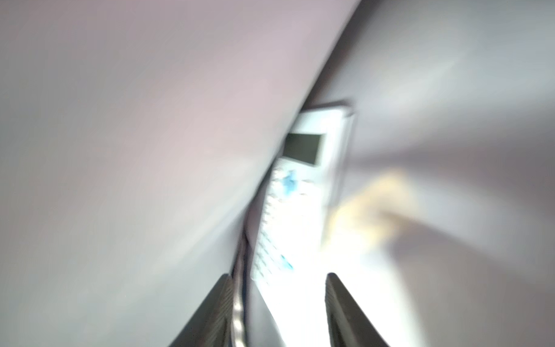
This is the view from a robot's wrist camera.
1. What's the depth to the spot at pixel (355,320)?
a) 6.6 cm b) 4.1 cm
a
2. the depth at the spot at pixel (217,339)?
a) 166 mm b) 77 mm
b
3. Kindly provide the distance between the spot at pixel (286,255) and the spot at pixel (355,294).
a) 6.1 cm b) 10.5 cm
a
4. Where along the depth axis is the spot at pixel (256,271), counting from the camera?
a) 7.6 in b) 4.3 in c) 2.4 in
a
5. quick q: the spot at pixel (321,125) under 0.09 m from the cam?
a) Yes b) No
b
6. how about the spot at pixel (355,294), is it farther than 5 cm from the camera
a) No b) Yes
b
